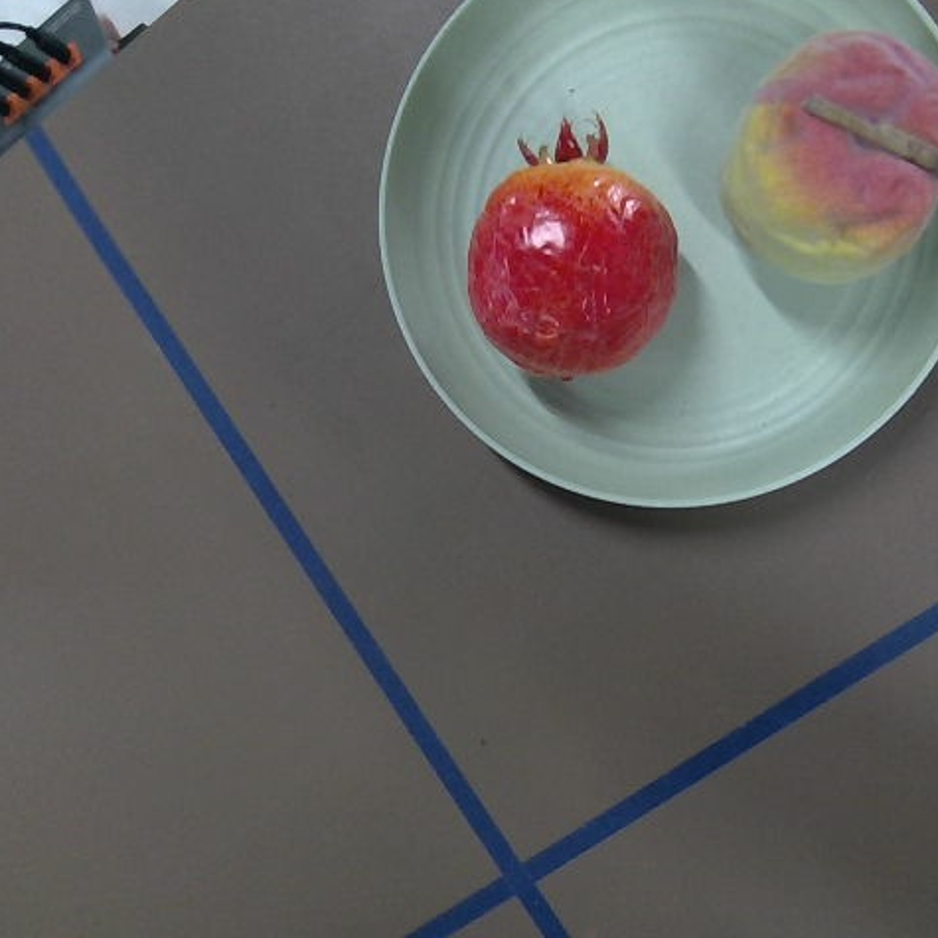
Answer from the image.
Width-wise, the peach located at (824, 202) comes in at 6.9 cm.
